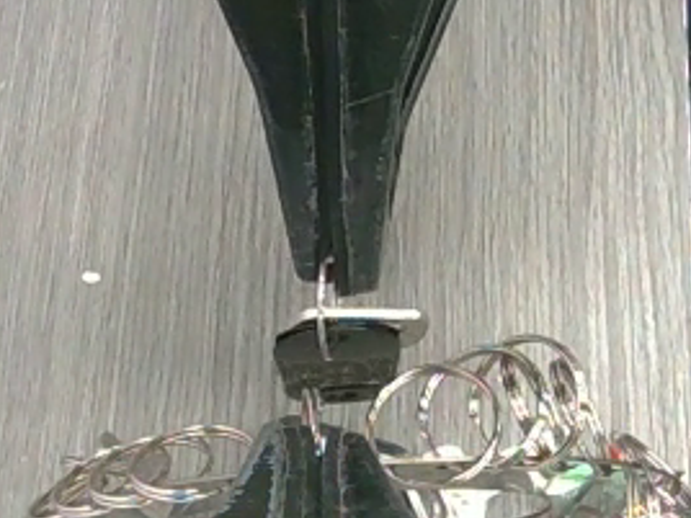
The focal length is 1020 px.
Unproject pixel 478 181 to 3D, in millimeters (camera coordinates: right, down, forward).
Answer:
(42, -24, 322)

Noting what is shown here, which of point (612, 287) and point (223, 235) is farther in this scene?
point (223, 235)

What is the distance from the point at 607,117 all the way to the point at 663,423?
3.91 inches

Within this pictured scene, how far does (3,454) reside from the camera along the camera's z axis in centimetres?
31.0

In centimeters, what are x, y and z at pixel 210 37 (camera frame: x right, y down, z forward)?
(-4.7, -7.6, 35.4)

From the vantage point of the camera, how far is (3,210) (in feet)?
1.115

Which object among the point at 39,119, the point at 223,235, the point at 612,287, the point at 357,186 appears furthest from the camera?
the point at 39,119

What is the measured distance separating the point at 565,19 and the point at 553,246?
0.080m

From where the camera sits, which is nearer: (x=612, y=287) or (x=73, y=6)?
(x=612, y=287)

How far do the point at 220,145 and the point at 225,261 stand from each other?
0.041 m

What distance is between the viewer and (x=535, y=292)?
0.307 metres

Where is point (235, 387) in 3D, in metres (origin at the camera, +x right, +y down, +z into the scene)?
(-0.034, 0.040, 0.309)

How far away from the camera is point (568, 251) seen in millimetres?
311

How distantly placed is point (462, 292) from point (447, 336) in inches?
0.57

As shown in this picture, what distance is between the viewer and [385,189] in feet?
0.493

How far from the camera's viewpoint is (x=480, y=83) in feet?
1.097

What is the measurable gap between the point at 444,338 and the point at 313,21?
0.187 meters

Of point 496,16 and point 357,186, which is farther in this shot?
point 496,16

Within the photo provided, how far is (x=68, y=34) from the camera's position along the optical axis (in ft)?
1.185

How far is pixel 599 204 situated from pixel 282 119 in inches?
7.66

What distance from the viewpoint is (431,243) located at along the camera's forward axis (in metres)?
0.317

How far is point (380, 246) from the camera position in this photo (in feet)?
0.521

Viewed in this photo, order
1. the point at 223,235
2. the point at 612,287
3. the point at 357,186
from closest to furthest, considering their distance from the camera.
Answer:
the point at 357,186
the point at 612,287
the point at 223,235
